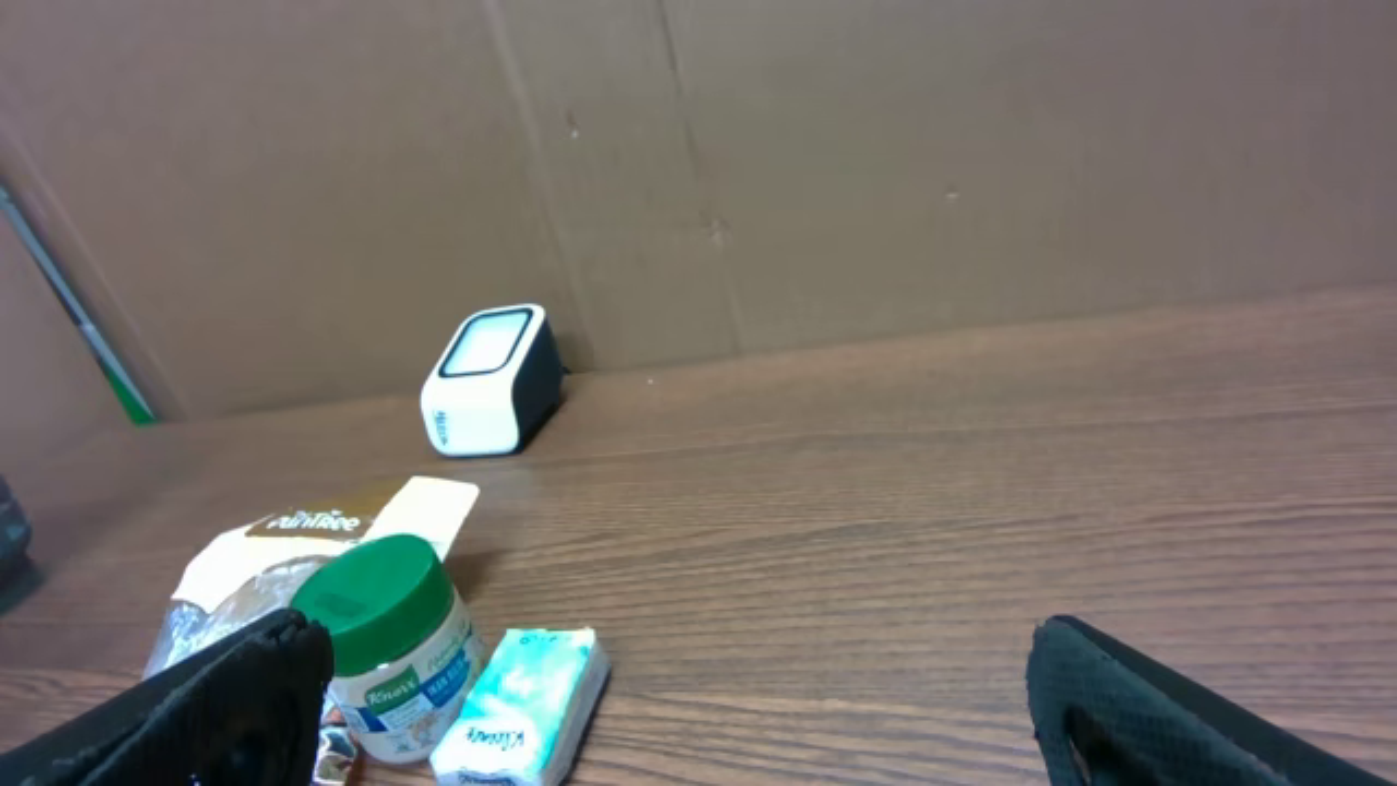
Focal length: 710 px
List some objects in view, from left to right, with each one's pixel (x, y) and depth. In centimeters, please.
- clear plastic snack bag: [247, 573], 36.6 cm
- white jar with green lid: [407, 649], 29.8 cm
- white and black cube device: [498, 378], 56.9 cm
- light green small box: [522, 723], 29.3 cm

